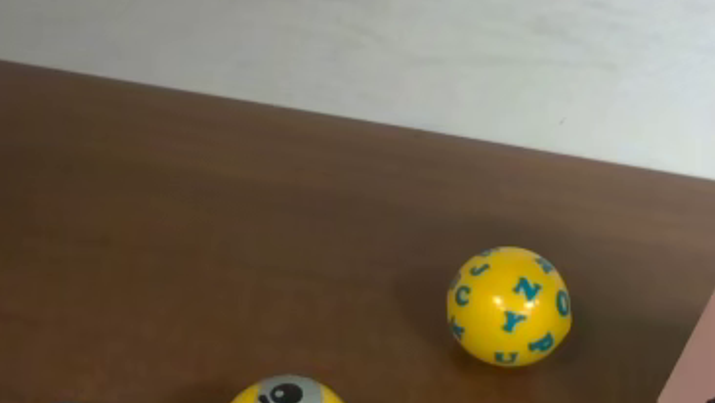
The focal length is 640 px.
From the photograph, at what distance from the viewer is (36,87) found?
23.63 inches

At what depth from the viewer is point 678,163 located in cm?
60.3

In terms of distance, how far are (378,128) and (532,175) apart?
15.3cm

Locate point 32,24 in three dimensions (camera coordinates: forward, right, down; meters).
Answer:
(0.619, -0.305, -0.167)

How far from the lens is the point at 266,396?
0.792 feet

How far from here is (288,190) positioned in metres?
0.490

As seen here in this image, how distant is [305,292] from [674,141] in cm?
41.3

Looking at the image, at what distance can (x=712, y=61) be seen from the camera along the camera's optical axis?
55.6 centimetres

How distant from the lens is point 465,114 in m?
0.608

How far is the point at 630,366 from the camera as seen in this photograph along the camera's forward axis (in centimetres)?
36.1

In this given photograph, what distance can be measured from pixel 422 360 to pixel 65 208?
0.856 ft

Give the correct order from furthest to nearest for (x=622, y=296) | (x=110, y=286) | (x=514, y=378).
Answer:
(x=622, y=296)
(x=110, y=286)
(x=514, y=378)

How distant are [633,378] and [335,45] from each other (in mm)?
388

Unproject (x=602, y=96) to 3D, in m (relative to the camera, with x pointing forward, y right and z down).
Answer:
(0.583, 0.231, -0.099)

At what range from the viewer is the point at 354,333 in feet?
1.185

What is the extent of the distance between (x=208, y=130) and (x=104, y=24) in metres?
0.156

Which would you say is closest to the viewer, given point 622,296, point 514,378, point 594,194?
point 514,378

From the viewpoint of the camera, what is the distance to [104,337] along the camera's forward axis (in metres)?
0.337

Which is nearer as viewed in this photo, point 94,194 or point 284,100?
point 94,194

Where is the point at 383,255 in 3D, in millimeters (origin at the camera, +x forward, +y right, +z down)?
(431, 19, 36)

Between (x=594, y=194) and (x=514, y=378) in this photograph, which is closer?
(x=514, y=378)

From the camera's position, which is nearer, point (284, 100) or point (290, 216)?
point (290, 216)

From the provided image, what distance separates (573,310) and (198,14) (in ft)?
1.383
